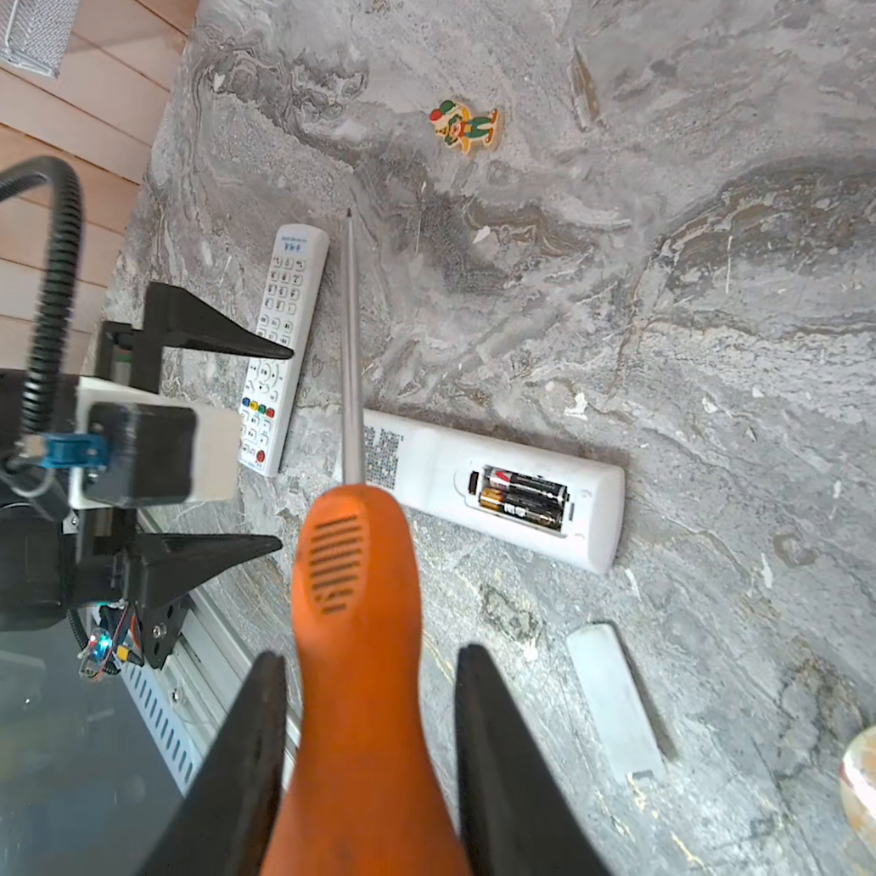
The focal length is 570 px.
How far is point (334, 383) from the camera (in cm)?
42.2
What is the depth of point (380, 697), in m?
0.077
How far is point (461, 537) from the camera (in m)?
0.336
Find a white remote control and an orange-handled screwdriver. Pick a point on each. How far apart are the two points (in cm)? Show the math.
White remote control: at (300, 241), depth ≈ 43.7 cm
Orange-handled screwdriver: at (362, 817), depth ≈ 6.2 cm
Difference in the image plane ≈ 13.9 cm
Depth difference = 43.7 - 6.2 = 37.5 cm
Straight-line distance = √(difference in the image plane² + depth difference²) = √(13.9² + 37.5²) = 40.0 cm
